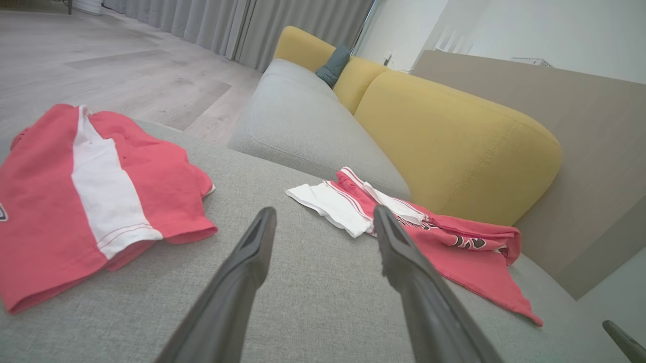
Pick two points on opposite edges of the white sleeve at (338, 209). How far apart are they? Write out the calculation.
Real size ≈ 12.8 cm
Opposite edges: (300, 185), (370, 230)
Apparent size = √((370 - 300)² + (230 - 185)²) = 83 px
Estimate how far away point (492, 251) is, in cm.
46.8
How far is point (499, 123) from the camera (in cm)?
65.5
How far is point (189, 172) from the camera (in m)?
0.25
